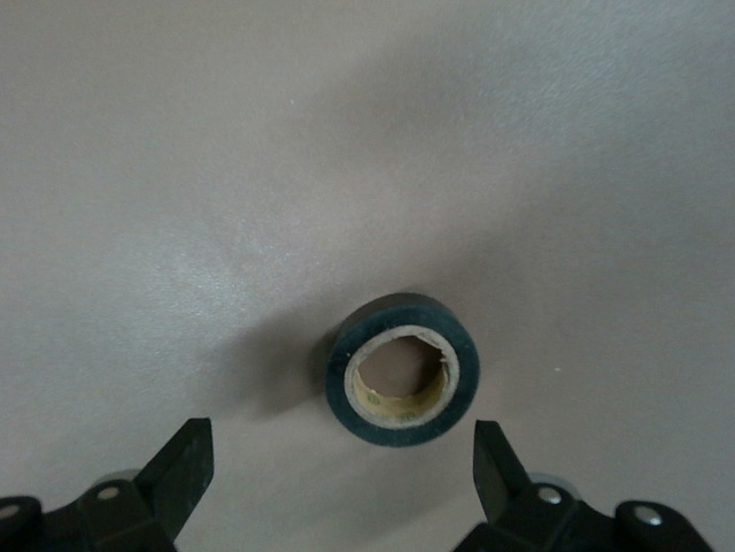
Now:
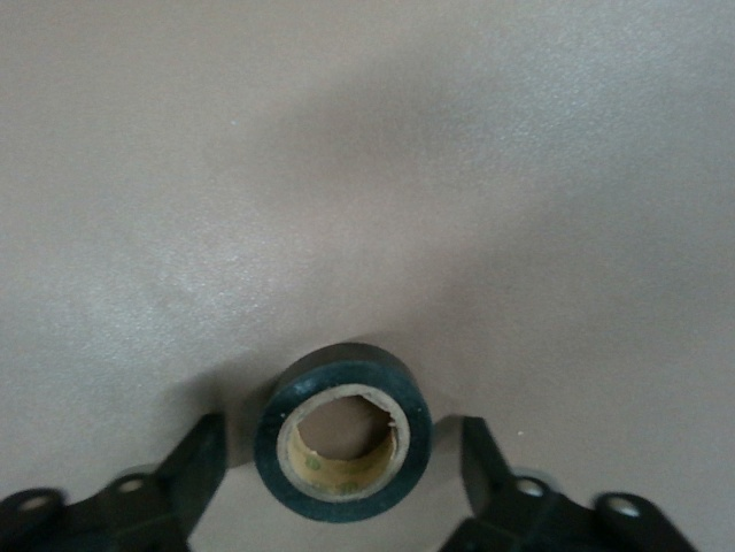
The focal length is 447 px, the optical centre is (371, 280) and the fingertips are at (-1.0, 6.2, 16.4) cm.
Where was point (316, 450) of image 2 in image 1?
[375, 389]
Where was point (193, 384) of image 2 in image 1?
[267, 334]
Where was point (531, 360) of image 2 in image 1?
[565, 303]
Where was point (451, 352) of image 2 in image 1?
[493, 297]
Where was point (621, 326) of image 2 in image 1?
[649, 268]
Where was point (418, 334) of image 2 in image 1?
[462, 282]
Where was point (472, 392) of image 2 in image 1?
[513, 333]
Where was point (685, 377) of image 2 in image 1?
[711, 314]
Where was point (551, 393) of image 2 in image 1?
[585, 333]
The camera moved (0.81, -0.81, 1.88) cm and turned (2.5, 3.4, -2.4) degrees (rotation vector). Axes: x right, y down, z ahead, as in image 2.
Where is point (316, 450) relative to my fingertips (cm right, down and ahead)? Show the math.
Match in image 1: (375, 389)
Lens distortion: small
With the camera's turn undone = (375, 389) rotated by (-2.5, -3.4, 2.4) degrees = (343, 410)
Parallax in y = 410 - 450 = -40 px
Pixels from centre = 410 - 280 = 130 px
Depth = (focal length × move down - pixels from centre × move ahead) / parallax = (447 × (-0.81) - 130 × 1.88) / (-40) = (-362.07 - 244.4) / (-40) = -606.47 / (-40) = 15.2 cm
Right of the camera = (x - centre x) × depth / focal length = (316 - 371) × 15.2 / 447 = -1.9 cm
Down from the camera = (y - centre y) × depth / focal length = (450 - 280) × 15.2 / 447 = 5.8 cm
Offset = (right, down, depth) - fingertips = (-1.9, 5.8, 15.2) - (-1.0, 6.2, 16.4) = (-0.9, -0.4, -1.2) cm
If I closed now, would that point be between the fingertips? yes
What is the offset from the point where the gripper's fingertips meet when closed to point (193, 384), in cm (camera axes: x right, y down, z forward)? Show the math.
Match in image 1: (267, 334)
Lens distortion: small
With the camera's turn undone = (267, 334) rotated by (-2.5, -3.4, 2.4) degrees = (235, 350)
Parallax in x = 235 - 193 = 42 px
Pixels from centre = 235 - 371 = -136 px
Depth = (focal length × move right - pixels from centre × move ahead) / parallax = (447 × 0.81 - (-136) × 1.88) / 42 = (362.07 - (-255.68)) / 42 = 617.75 / 42 = 14.7 cm
Right of the camera = (x - centre x) × depth / focal length = (193 - 371) × 14.7 / 447 = -5.9 cm
Down from the camera = (y - centre y) × depth / focal length = (384 - 280) × 14.7 / 447 = 3.4 cm
Offset = (right, down, depth) - fingertips = (-5.9, 3.4, 14.7) - (-1.0, 6.2, 16.4) = (-4.9, -2.8, -1.7) cm
If I closed now, would that point be between the fingertips? no
